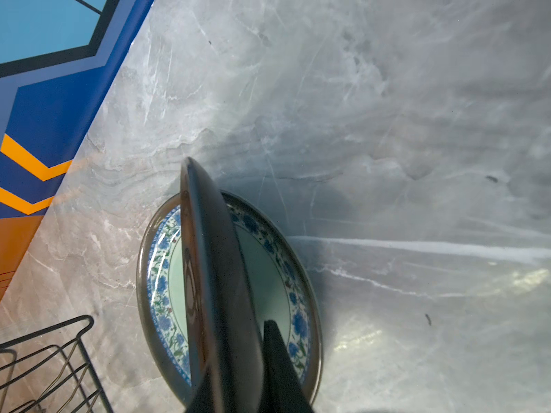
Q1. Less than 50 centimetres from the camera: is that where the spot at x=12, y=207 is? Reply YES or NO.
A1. YES

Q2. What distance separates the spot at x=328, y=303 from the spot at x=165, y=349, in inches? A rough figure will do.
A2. The distance is about 5 inches.

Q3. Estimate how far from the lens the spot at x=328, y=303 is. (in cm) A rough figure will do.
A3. Approximately 13 centimetres.

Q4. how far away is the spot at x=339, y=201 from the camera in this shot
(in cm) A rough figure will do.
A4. I'd say 13 centimetres.

